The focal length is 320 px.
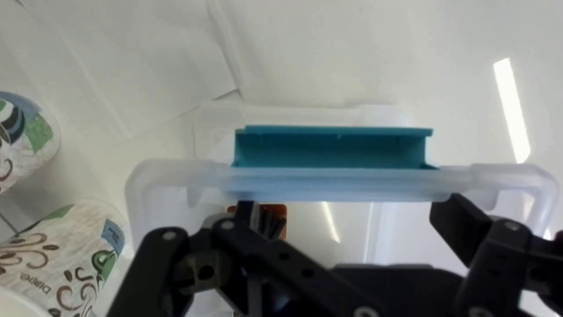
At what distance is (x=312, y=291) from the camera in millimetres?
76

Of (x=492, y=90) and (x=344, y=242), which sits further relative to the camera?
(x=344, y=242)

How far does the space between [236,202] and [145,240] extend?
4.2 centimetres

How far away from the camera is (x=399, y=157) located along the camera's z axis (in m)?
0.157

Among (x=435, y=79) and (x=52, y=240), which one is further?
(x=435, y=79)

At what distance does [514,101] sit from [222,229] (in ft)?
0.822

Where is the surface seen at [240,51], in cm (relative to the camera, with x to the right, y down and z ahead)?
(-3.1, -7.8, 23.2)

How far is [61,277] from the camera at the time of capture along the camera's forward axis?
0.644ft

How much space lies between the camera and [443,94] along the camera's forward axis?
0.246 metres

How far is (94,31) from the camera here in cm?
22.6

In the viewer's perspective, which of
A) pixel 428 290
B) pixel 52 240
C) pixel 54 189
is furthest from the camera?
pixel 54 189

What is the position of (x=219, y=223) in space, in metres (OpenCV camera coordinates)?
(-0.023, 0.023, 0.115)

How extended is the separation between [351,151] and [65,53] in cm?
21.6

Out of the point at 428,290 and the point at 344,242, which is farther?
the point at 344,242

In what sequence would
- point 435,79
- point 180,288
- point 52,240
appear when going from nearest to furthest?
point 180,288 < point 52,240 < point 435,79

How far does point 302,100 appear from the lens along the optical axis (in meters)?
0.246

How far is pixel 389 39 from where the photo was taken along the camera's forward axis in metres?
0.231

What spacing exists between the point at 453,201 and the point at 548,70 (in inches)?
7.13

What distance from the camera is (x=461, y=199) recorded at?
0.137m

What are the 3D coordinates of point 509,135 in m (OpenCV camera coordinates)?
(0.181, -0.020, 0.258)

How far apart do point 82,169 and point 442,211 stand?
10.43 inches

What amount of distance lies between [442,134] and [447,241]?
0.137 metres

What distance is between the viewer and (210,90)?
242 mm
